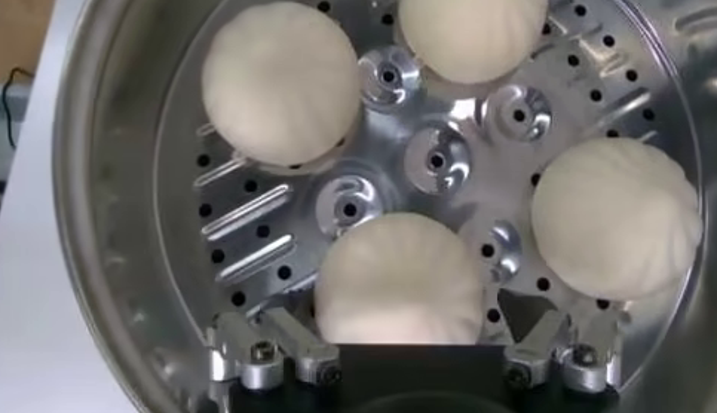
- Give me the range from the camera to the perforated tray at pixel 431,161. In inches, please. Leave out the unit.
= 9.9
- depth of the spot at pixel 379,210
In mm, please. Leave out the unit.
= 248
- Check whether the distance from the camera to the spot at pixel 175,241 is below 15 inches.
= yes
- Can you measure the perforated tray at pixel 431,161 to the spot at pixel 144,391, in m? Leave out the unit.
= 0.162
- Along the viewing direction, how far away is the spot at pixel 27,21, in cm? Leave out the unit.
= 123.5
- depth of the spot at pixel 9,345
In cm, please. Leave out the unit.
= 37.6
